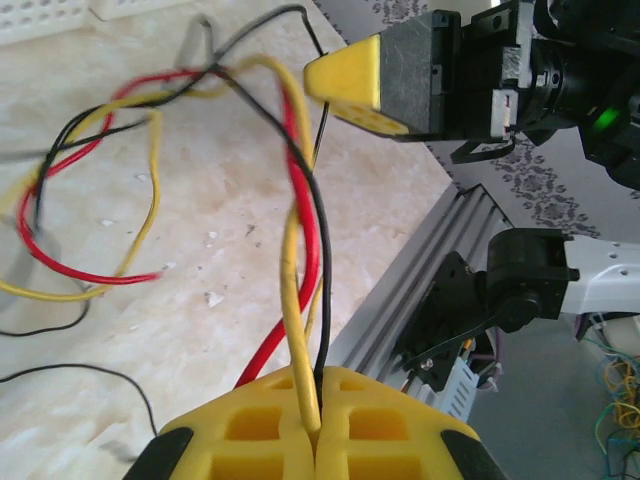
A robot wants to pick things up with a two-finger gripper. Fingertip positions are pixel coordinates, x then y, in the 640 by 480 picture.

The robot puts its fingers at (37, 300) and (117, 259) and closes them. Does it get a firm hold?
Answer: No

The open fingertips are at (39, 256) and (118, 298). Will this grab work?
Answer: No

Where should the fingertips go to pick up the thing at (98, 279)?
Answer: [[72, 318], [96, 242]]

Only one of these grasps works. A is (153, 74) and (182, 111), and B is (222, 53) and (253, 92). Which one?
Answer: B

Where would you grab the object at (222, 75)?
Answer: [[216, 59], [247, 81]]

